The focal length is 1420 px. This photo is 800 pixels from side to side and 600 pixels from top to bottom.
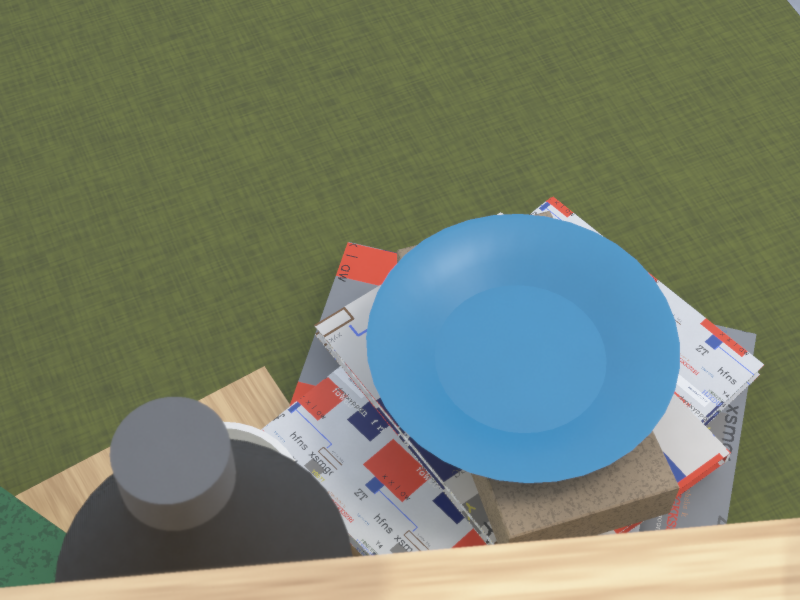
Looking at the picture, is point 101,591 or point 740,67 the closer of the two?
point 101,591

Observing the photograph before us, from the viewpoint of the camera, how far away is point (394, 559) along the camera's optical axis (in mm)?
296

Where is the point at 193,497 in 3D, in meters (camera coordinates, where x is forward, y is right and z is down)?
(0.348, -0.051, 0.048)

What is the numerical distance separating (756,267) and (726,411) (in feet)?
0.345

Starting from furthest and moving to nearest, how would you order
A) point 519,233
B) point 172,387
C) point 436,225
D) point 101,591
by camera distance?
point 436,225 → point 172,387 → point 519,233 → point 101,591

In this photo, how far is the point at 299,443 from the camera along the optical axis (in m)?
0.672

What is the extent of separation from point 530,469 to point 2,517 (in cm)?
24.4

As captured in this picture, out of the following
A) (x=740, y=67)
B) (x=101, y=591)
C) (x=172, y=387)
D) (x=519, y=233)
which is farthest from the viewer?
(x=740, y=67)

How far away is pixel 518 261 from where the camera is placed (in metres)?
0.673

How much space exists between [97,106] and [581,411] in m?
0.356

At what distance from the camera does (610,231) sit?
0.777 m

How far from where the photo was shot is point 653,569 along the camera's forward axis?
0.295 meters

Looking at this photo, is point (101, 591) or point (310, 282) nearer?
point (101, 591)

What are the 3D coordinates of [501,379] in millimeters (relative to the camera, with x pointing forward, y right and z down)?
(644, 46, 36)

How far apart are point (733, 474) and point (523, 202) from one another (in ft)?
0.649

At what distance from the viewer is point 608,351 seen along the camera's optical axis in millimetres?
652

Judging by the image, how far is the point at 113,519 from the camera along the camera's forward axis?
0.380 metres

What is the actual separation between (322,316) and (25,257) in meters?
0.170

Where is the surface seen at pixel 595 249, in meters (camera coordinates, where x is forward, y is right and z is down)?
(0.668, 0.092, -0.024)

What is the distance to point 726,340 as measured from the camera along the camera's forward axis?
704 millimetres

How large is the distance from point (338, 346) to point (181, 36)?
0.263 metres

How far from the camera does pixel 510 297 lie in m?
0.668
